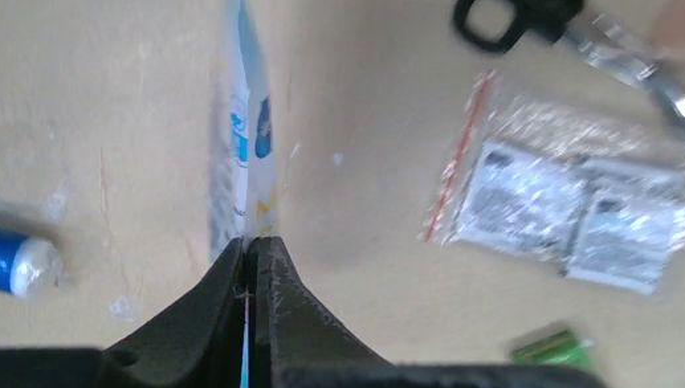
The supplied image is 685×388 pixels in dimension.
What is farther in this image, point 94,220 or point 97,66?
point 94,220

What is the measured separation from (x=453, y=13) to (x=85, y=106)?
0.188 meters

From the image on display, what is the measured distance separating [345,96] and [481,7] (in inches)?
2.92

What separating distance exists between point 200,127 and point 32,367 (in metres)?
0.259

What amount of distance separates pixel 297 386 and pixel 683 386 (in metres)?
0.356

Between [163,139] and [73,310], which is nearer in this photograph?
[163,139]

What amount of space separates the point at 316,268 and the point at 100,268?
0.398 ft

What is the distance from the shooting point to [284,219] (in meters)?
0.298

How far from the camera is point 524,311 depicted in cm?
31.3

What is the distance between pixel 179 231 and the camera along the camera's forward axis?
302mm

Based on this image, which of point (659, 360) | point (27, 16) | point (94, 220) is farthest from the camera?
point (659, 360)

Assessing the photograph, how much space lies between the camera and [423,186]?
29.1cm

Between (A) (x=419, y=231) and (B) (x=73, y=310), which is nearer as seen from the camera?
(A) (x=419, y=231)

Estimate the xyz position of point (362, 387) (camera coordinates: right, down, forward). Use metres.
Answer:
(0.001, 0.011, 0.034)

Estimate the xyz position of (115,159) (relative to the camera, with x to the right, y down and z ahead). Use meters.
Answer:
(-0.119, -0.018, 0.289)

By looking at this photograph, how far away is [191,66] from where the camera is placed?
272 mm

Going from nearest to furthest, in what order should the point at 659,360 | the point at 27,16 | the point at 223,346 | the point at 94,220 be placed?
the point at 223,346, the point at 27,16, the point at 94,220, the point at 659,360

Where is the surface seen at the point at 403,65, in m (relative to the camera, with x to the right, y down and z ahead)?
(0.028, -0.061, 0.271)

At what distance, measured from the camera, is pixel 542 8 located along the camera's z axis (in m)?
0.258

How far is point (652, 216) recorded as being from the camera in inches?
11.03

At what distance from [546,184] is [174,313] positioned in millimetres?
227

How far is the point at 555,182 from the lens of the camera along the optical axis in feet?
0.922

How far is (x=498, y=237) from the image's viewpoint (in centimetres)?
29.4
